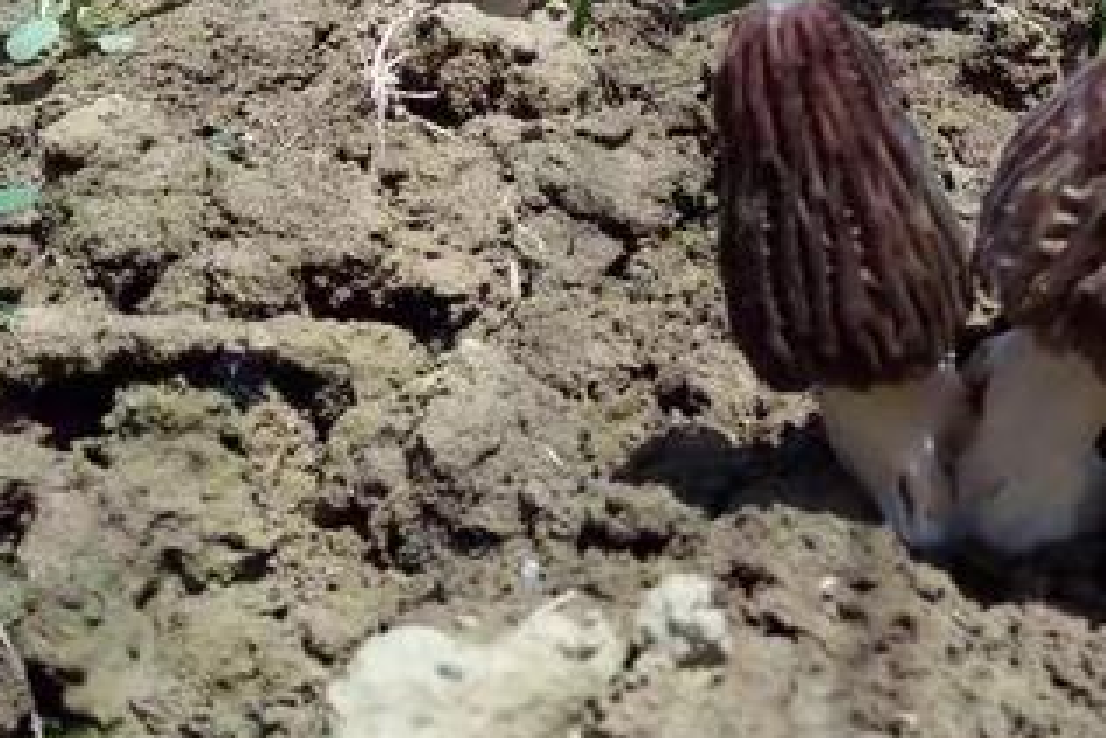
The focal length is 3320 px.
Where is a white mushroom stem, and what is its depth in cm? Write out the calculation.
Pixel: (1034, 445)
Edges: (1027, 550), (1037, 341)
Apparent size = √((1037 - 1027)² + (550 - 341)²) = 209 px
Real size ≈ 2.9 cm
Depth = focal length · real size / apparent size = 3320 · 2.9 / 209 = 46.1 cm
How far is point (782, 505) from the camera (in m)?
0.457
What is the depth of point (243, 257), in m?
0.522
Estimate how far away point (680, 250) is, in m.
0.529
